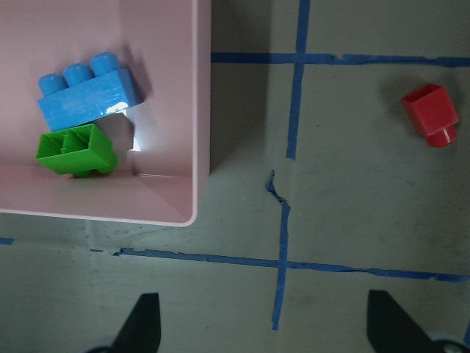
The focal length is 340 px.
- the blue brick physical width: 0.057 metres
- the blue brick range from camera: 0.343 metres
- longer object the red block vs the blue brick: the blue brick
